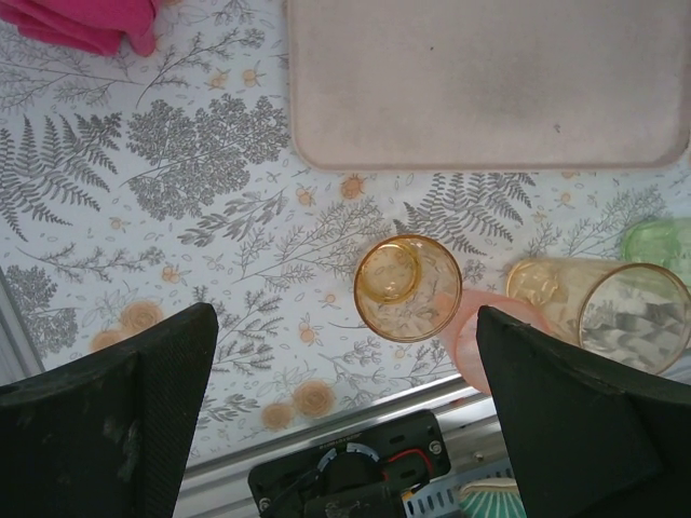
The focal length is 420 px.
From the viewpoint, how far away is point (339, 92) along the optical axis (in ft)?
1.257

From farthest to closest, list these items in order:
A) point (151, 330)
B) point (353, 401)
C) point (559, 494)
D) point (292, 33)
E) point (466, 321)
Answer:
point (353, 401), point (292, 33), point (466, 321), point (151, 330), point (559, 494)

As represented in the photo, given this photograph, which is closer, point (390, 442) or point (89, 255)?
point (89, 255)

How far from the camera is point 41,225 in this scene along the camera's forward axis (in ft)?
1.256

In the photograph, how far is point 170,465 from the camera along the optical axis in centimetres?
11.0

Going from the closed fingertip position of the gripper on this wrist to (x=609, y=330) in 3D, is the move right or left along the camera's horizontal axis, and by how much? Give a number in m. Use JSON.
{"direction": "right", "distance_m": 0.199}

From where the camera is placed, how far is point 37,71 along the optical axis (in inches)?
14.46

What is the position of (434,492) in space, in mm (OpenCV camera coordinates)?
(98, 245, 441)

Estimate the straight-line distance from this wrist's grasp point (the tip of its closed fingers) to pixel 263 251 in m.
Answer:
0.262

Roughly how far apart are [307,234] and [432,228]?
0.395 feet

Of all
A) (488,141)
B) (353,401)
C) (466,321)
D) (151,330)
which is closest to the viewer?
(151,330)

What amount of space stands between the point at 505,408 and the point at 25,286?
0.434m

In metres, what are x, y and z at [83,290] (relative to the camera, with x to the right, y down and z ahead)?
(-0.241, 0.029, 0.393)

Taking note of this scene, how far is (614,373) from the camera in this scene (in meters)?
0.084

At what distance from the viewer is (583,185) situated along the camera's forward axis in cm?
41.3

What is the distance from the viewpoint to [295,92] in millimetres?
380

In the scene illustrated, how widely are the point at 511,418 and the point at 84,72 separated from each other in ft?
1.404

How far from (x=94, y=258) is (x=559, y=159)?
45.0 cm

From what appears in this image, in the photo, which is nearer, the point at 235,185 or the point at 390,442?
the point at 235,185

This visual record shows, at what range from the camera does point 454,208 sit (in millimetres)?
407

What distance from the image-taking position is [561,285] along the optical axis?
1.037ft

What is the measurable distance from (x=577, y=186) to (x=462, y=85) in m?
0.151

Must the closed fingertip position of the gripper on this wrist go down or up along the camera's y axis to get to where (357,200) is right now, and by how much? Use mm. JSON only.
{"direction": "up", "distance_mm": 75}

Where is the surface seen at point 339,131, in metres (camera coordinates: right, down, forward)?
(-0.002, -0.118, 0.387)

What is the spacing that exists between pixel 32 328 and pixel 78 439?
1.329 ft

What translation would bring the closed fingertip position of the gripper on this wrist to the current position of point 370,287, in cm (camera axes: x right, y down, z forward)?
(2.7, 0.8, 25.9)

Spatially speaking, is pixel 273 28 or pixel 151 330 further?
pixel 273 28
